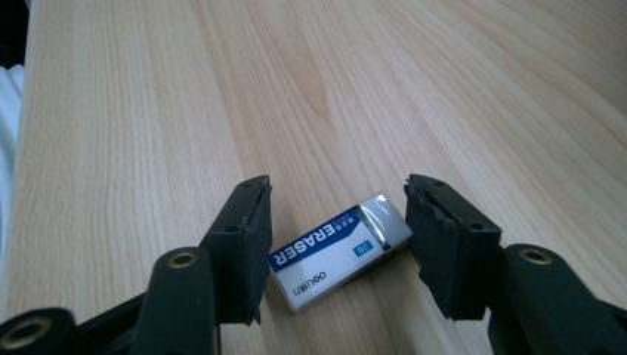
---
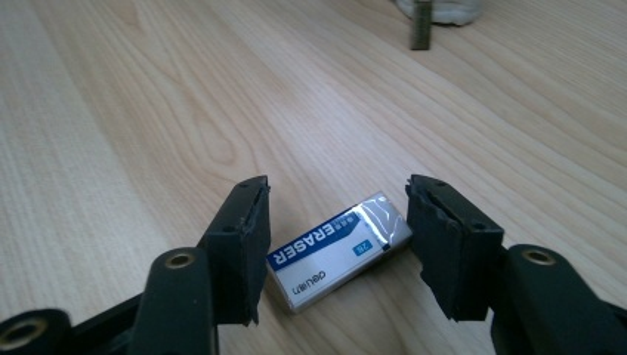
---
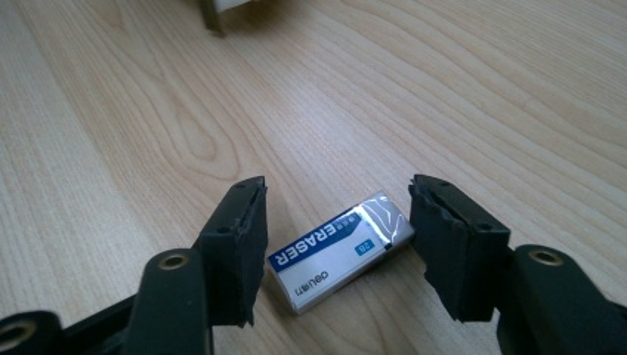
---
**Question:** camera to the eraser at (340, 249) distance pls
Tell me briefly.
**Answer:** The eraser at (340, 249) has a depth from the camera of 8.5 cm.

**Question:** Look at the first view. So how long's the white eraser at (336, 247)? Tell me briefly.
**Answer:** The span of the white eraser at (336, 247) along its longest direction is 4.0 cm.

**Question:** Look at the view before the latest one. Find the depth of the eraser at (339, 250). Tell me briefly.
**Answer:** Relative to the camera, the eraser at (339, 250) sits at a depth of 8.4 cm.

